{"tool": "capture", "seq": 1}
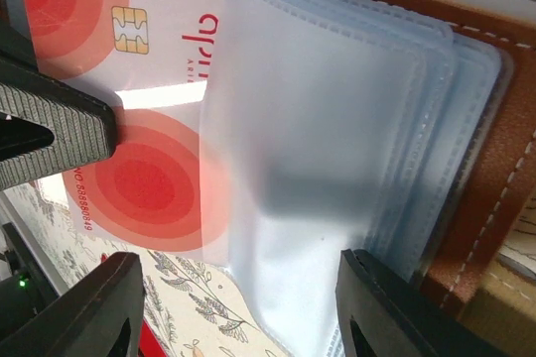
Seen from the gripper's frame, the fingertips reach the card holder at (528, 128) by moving 4 centimeters right, 4 centimeters up and 1 centimeter back.
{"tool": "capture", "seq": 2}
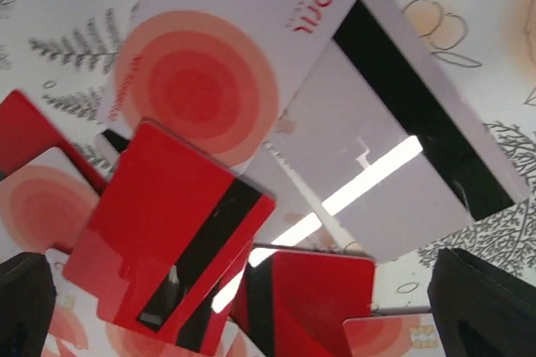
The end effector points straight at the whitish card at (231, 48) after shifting 0 centimeters left and 4 centimeters up.
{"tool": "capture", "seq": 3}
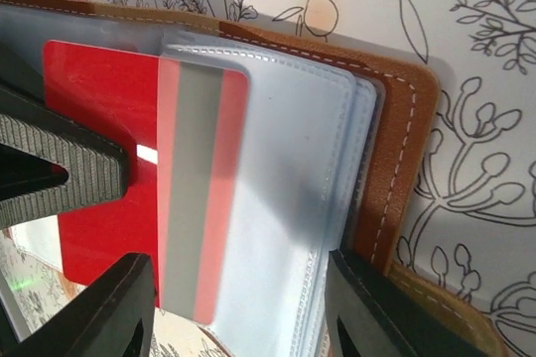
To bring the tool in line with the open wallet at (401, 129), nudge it right.
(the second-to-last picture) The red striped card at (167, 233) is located 7 centimeters from the end effector's fingertips.
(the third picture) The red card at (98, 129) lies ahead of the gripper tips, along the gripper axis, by 3 centimeters.
